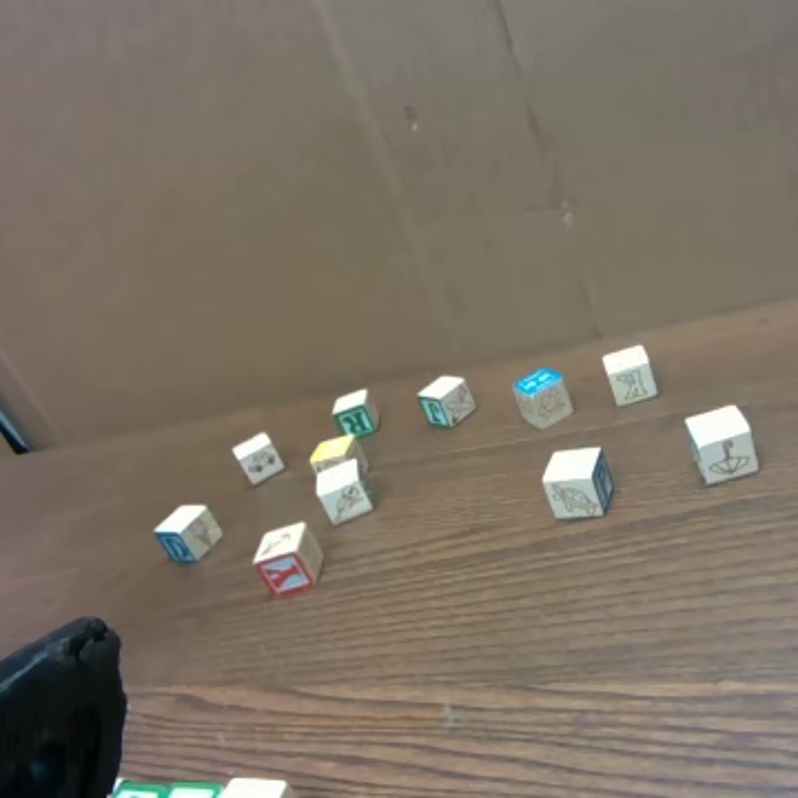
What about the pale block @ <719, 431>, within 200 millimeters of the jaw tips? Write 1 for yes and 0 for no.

0

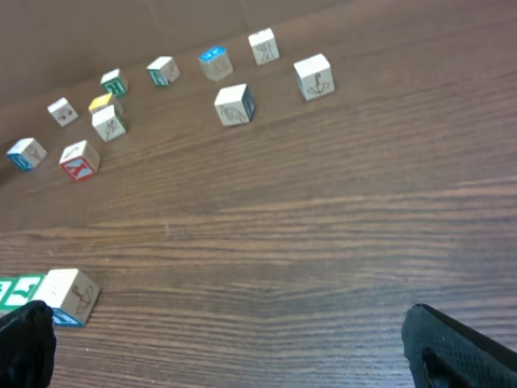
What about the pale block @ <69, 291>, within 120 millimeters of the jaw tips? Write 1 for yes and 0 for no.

0

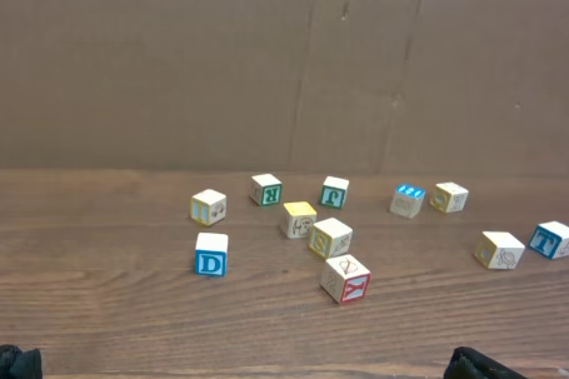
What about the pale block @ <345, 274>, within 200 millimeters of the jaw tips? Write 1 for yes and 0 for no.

0

